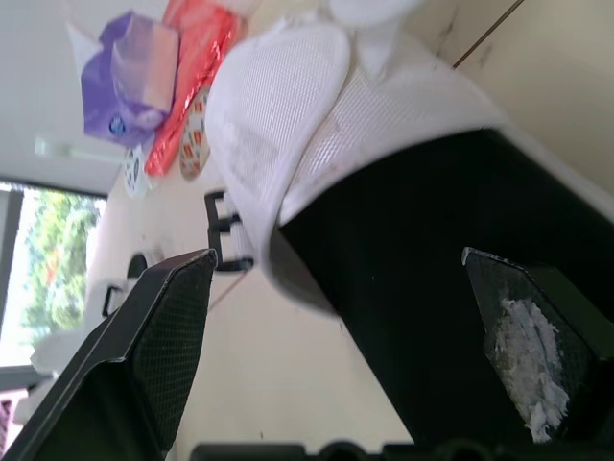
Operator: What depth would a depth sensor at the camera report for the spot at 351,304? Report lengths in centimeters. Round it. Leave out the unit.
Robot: 13
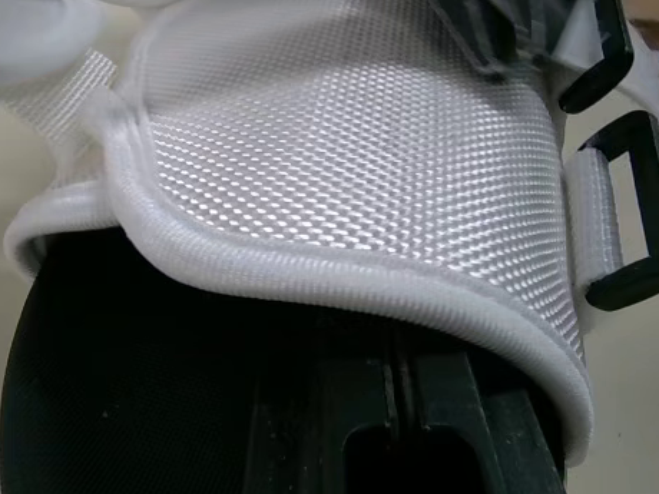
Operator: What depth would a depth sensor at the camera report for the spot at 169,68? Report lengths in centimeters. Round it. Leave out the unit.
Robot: 9
